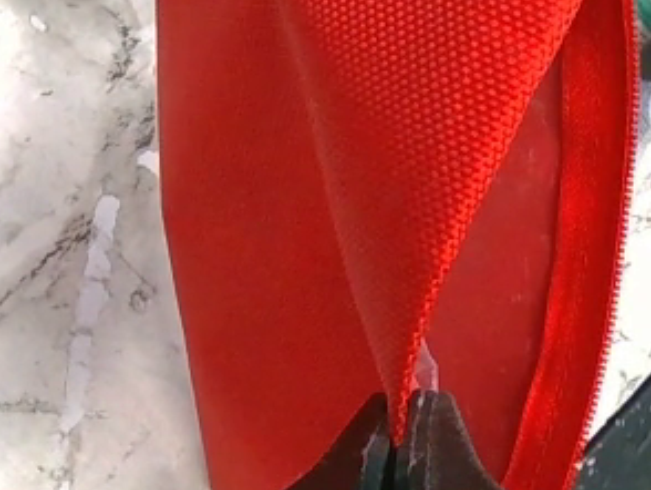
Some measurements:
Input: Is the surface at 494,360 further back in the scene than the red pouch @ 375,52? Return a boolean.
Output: True
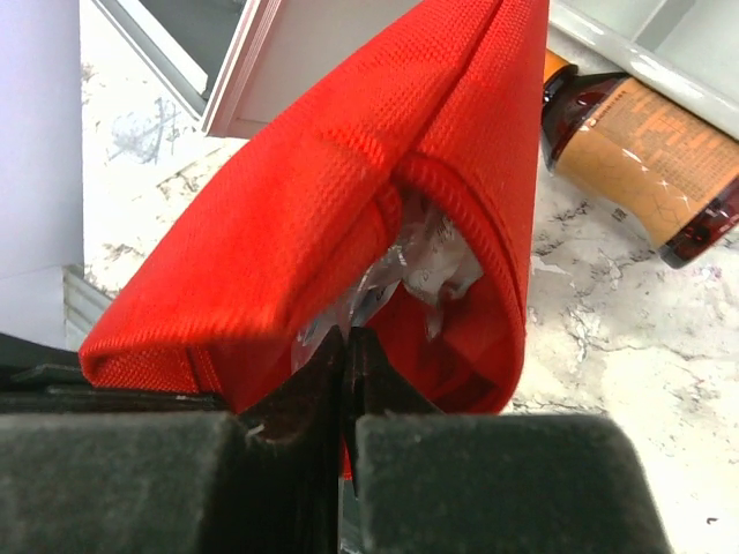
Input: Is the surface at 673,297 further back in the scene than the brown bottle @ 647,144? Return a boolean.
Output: True
